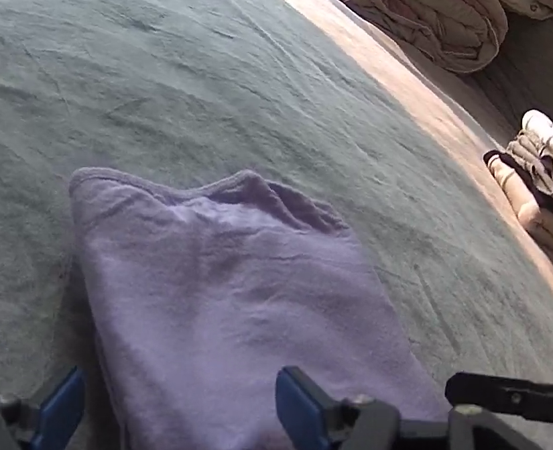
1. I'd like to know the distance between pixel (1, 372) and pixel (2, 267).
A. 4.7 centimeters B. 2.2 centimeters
A
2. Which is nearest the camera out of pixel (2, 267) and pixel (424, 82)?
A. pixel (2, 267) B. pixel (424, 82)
A
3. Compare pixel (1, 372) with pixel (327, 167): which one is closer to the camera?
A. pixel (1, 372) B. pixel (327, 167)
A
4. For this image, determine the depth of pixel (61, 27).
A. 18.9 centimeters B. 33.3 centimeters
B
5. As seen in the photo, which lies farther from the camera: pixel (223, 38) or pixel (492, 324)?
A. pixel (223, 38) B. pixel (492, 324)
A
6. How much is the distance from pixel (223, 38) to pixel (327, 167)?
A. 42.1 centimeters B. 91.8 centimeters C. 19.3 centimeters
C
